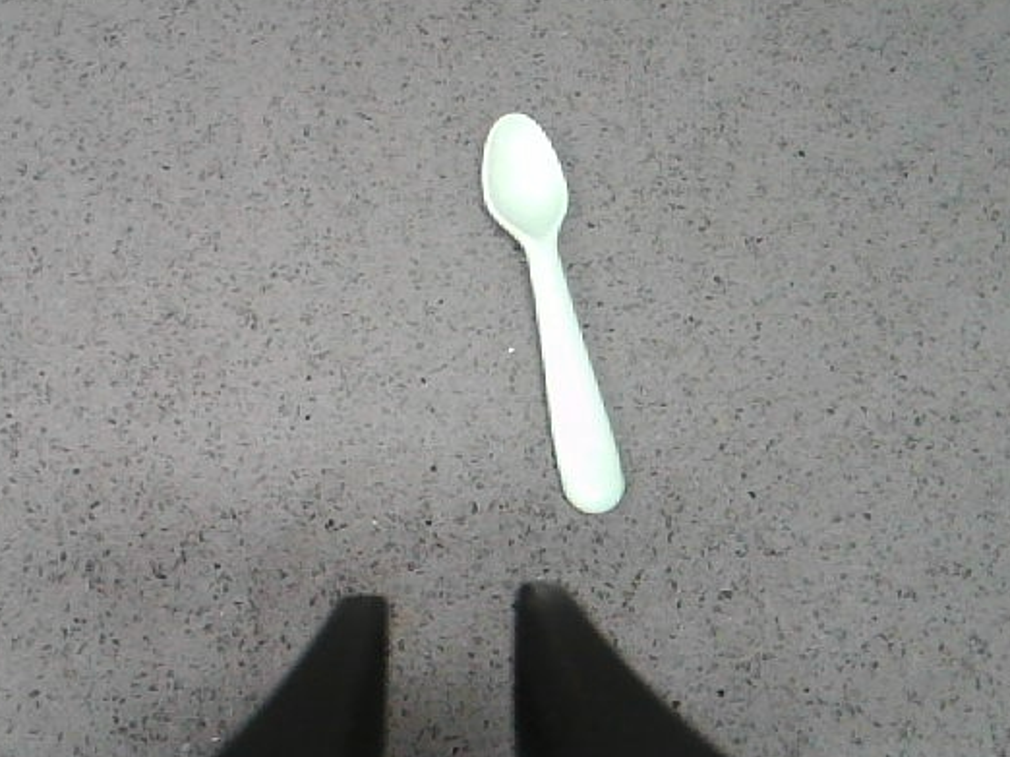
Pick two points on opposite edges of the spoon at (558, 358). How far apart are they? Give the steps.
Actual span ≈ 15.9 cm
Endpoints: (510, 114), (589, 513)
Span in pixels = √((589 − 510)² + (513 − 114)²) = 407 px
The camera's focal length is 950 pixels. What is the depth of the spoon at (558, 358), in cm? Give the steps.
Distance from the camera = focal length × actual span / span in pixels = 950 × 15.9 / 407 = 37.1 cm
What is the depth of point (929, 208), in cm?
39.4
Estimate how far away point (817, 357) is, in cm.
36.5
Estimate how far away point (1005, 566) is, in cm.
34.3
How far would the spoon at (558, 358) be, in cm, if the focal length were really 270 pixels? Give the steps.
Distance from the camera = focal length × actual span / span in pixels = 270 × 15.9 / 407 = 10.5 cm
